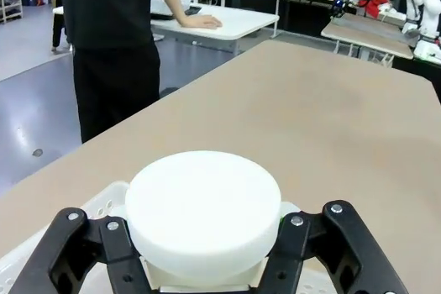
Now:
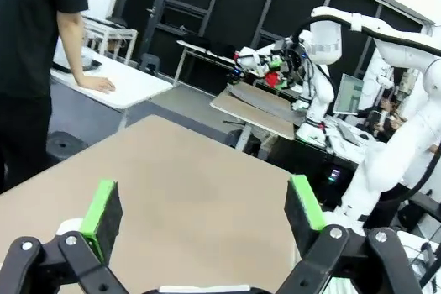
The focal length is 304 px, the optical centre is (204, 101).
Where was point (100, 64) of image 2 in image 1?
[199, 8]
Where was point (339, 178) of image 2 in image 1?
out of view
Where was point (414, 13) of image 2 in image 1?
out of view
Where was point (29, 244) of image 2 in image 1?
on the gripper
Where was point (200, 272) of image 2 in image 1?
[373, 180]
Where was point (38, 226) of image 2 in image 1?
[162, 152]
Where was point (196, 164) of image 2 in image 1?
[330, 75]
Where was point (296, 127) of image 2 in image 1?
[411, 47]
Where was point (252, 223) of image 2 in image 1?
[409, 125]
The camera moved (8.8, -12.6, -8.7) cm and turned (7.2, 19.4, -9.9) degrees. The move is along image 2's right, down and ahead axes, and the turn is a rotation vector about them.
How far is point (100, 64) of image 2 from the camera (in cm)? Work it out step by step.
Match in image 1: (199, 8)
Lens distortion: too large to triangulate
Depth ≈ 153.5 cm
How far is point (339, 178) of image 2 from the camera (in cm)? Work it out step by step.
Match in image 1: out of view, so can't triangulate
Depth ≈ 268.2 cm
